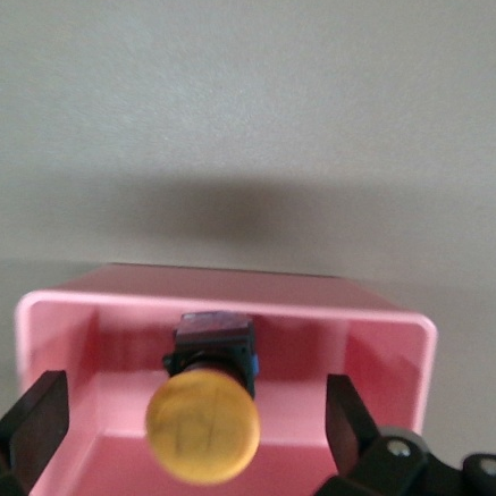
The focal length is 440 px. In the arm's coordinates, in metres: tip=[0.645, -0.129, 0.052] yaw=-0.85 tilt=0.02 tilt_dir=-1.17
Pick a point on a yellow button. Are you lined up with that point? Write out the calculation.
Yellow button: pixel (202, 429)
Spot straight below the gripper: (200, 385)
Gap right in the picture: about 0.001 m
Gap up in the picture: about 0.000 m
Picture right, in the arm's axes = (cos(yaw), sin(yaw)) = (cos(-0.85), sin(-0.85)) = (0.660, -0.751)
Picture up, in the arm's axes = (-sin(yaw), cos(yaw)) = (0.751, 0.660)
Move = gap right * picture right + gap up * picture up = 0.001 * (0.660, -0.751) + 0.000 * (0.751, 0.660) = (0.001, -0.001) m
New position = tip + move = (0.645, -0.129) + (0.001, -0.001) = (0.646, -0.130) m
Length of the move = sqrt(0.001^2 + (-0.001)^2) = 0.001 m
Lined up (within 0.02 m)? 0.001 < 0.02, so yes
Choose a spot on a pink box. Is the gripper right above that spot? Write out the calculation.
Pink box: pixel (227, 297)
Spot straight below the gripper: (200, 385)
Gap right in the picture: about 0.011 m
Gap up in the picture: about 0.032 m
Picture right, in the arm's axes = (cos(yaw), sin(yaw)) = (cos(-0.85), sin(-0.85)) = (0.660, -0.751)
Picture up, in the arm's axes = (-sin(yaw), cos(yaw)) = (0.751, 0.660)
Move = gap right * picture right + gap up * picture up = 0.011 * (0.660, -0.751) + 0.032 * (0.751, 0.660) = (0.031, 0.013) m
New position = tip + move = (0.645, -0.129) + (0.031, 0.013) = (0.676, -0.116) m
Length of the move = sqrt(0.031^2 + 0.013^2) = 0.034 m
Lined up (within 0.02 m)? 0.034 >= 0.02, so no
